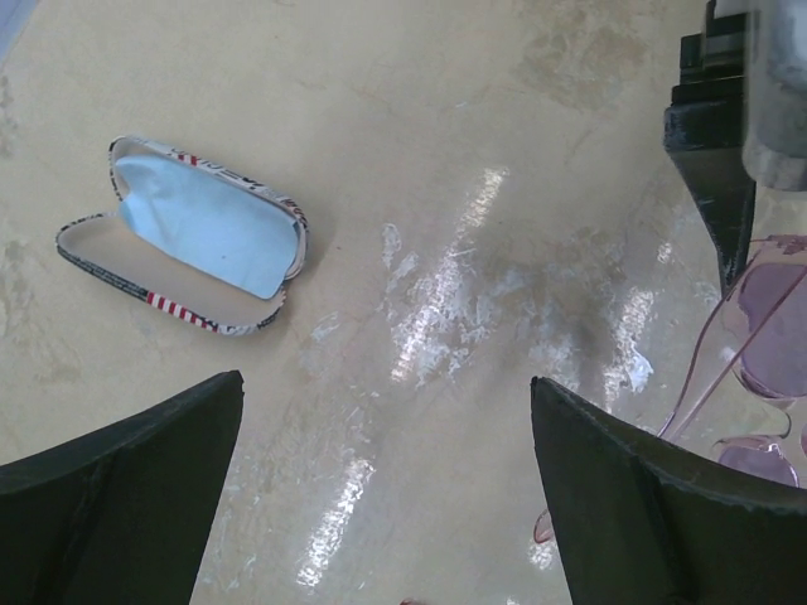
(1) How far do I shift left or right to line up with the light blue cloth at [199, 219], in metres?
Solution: left: 0.14 m
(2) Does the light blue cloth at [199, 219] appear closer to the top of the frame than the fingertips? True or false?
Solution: true
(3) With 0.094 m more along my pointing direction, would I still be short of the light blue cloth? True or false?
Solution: true
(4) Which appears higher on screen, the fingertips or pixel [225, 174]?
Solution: pixel [225, 174]
